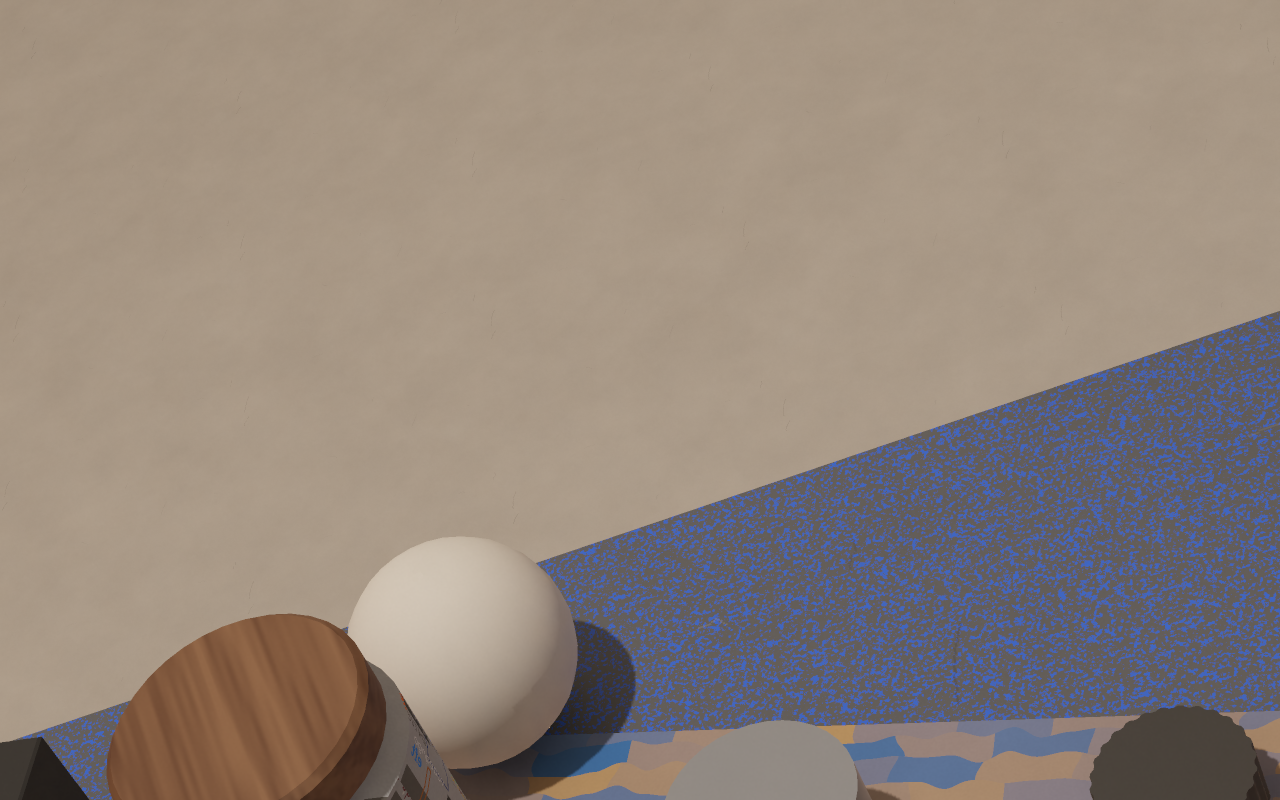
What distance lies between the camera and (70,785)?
907 millimetres

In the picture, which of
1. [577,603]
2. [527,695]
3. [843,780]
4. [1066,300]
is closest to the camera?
[843,780]

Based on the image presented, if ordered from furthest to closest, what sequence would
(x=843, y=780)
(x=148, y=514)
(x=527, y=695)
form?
(x=148, y=514) > (x=527, y=695) > (x=843, y=780)

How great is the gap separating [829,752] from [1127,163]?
1310 millimetres

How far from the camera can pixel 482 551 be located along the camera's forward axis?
87.2 cm

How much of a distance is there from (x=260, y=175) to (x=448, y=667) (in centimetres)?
158.8

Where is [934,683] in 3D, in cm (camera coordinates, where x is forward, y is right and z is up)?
(86.2, 8.3, -8.0)

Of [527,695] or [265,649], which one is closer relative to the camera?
[265,649]

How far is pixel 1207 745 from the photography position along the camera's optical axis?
790 millimetres

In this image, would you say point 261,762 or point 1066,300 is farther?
point 1066,300

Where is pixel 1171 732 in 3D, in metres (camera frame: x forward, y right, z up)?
(0.797, 0.138, -0.086)

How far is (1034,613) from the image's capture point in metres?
0.868

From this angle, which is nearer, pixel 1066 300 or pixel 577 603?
pixel 577 603

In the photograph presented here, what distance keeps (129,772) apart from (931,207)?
1420mm

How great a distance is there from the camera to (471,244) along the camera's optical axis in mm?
2246

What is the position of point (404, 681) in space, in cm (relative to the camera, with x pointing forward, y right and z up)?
(85.5, -6.6, -7.8)

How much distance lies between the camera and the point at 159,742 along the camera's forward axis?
0.736 metres

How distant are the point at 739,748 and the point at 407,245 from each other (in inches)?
58.39

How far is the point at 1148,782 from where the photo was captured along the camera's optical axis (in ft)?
2.586

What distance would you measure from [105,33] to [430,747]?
6.431ft

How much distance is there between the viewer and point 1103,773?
79.5 centimetres

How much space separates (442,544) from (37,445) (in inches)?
56.46

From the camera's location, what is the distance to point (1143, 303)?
1.962 metres
